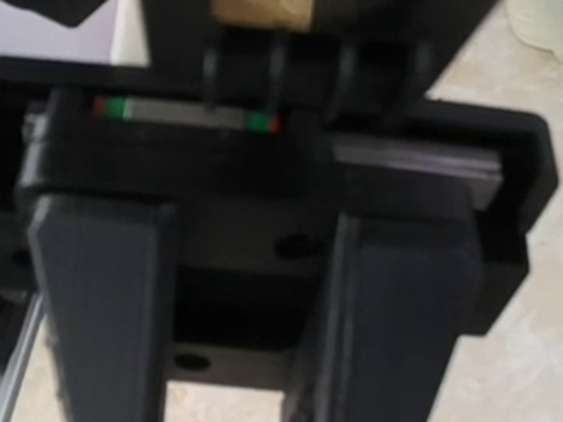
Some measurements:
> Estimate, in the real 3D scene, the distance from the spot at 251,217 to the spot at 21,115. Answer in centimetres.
4.3 centimetres
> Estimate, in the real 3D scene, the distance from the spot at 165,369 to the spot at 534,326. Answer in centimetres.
33.8 centimetres
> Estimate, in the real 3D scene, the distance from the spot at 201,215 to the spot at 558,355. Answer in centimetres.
32.1 centimetres
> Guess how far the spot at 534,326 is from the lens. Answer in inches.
16.7 inches
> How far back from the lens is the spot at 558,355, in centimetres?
40.6 centimetres
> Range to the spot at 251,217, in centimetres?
12.6 centimetres
